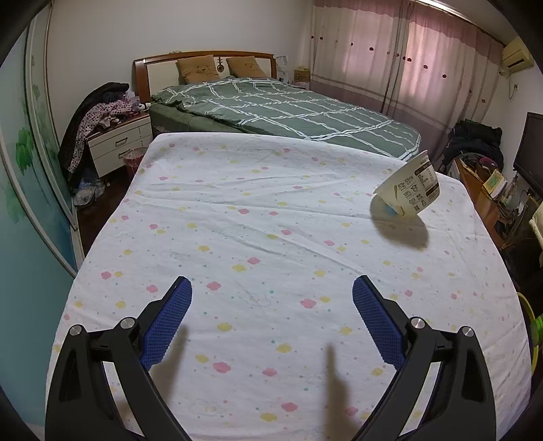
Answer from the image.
Tell me the distance from the viewpoint to the surface at (403, 85). Answer: Approx. 191 cm.
What's the camera depth reading for the surface at (364, 63)? Answer: Approx. 208 cm.
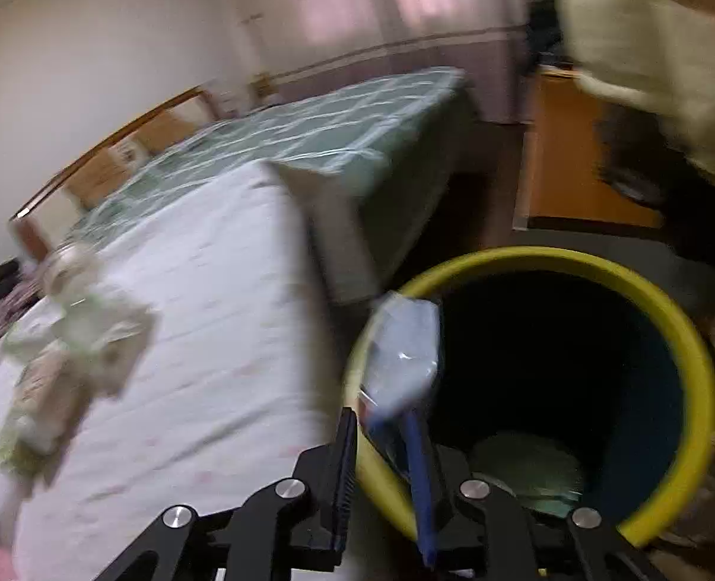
Tell me the distance from the viewpoint to the surface at (352, 54). Answer: Approx. 264 cm.
What's the camera depth reading for the surface at (339, 213)? Answer: Approx. 55 cm.
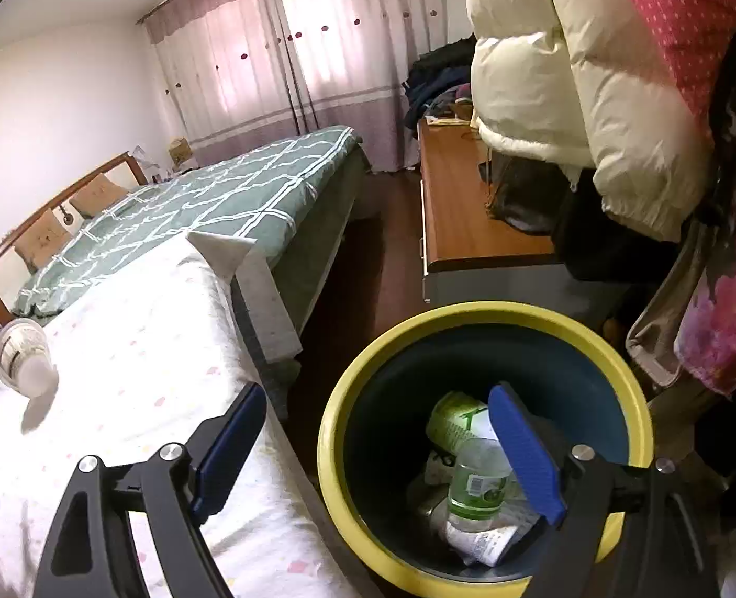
Tell me the distance from the viewpoint to the surface at (259, 63). Answer: Approx. 225 cm.
What's the camera depth reading for the surface at (420, 125)? Answer: Approx. 163 cm.
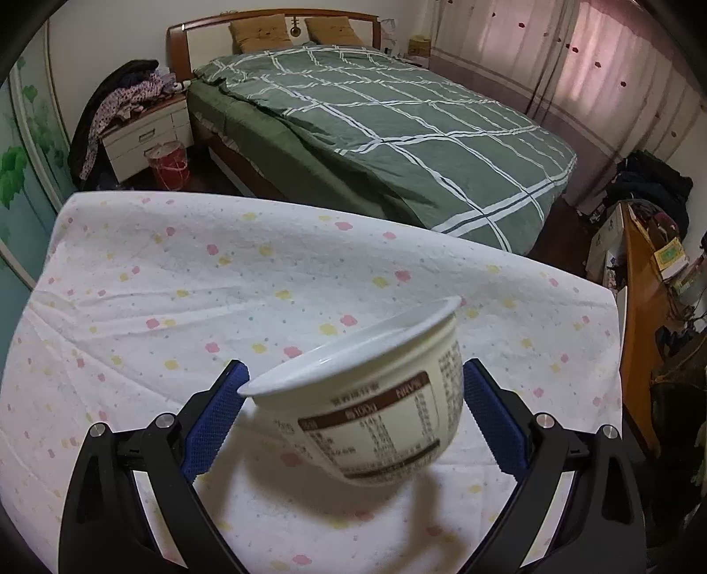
Tell me the distance from the viewpoint to the surface at (165, 93). Answer: Approx. 105 cm.
What's the camera depth reading for the surface at (453, 80)? Answer: Approx. 206 cm.
